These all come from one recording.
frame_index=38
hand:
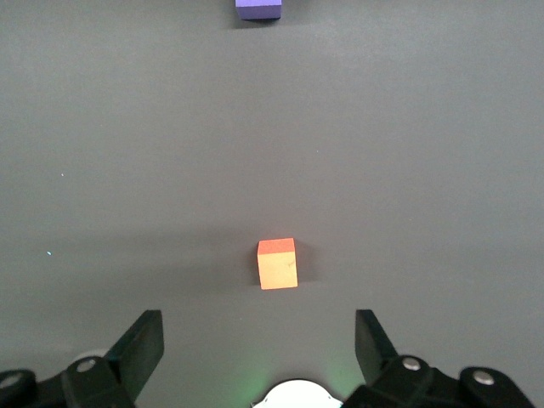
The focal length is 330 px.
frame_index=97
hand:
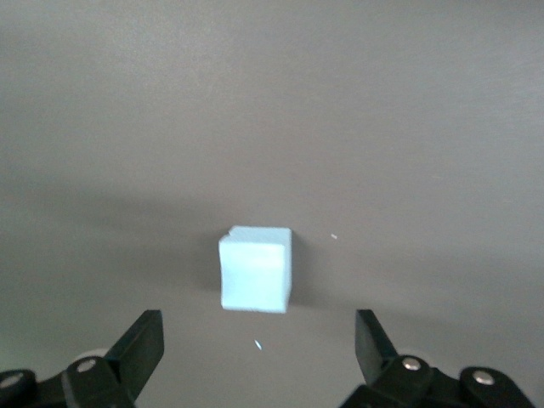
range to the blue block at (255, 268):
10.8 in
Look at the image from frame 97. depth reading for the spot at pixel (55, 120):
13.2 in
